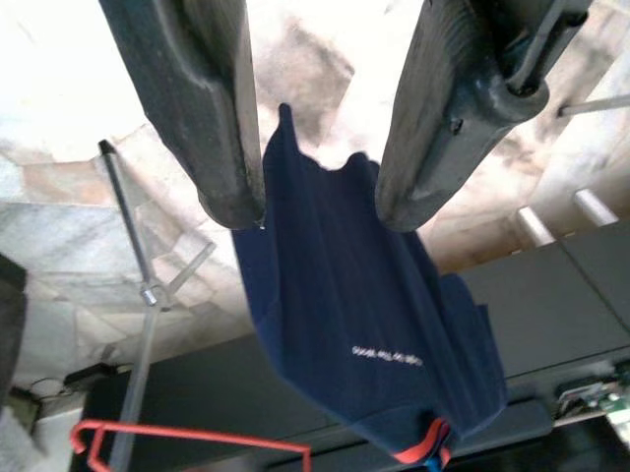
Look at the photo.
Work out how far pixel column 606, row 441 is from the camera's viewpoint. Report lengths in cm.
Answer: Roughly 100.9 centimetres from the viewpoint.
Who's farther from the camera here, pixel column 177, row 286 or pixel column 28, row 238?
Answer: I think pixel column 28, row 238.
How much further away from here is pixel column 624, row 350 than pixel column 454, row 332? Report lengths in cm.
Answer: Depth difference is 30.5 centimetres.
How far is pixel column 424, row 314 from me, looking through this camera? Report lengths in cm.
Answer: Around 57.4 centimetres.
